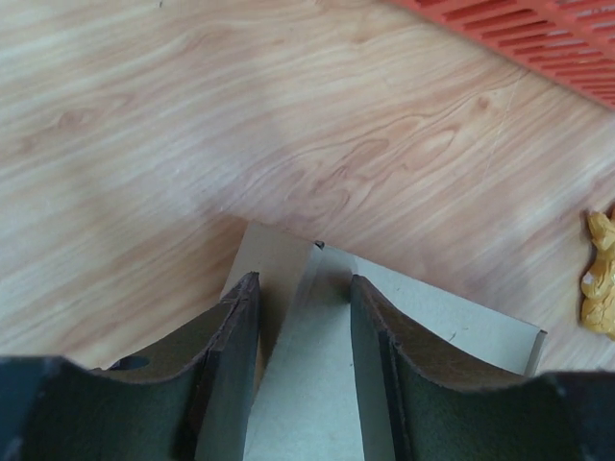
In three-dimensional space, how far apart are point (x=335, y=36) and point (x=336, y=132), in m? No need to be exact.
Approximately 0.05 m.
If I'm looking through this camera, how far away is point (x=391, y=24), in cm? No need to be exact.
Roughly 22 cm from the viewpoint.
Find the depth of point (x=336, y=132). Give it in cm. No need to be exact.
Close to 21 cm.
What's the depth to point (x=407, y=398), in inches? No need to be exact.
Close to 3 in.
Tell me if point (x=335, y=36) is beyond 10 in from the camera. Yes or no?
No.
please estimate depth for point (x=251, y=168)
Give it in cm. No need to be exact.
Maybe 19 cm.
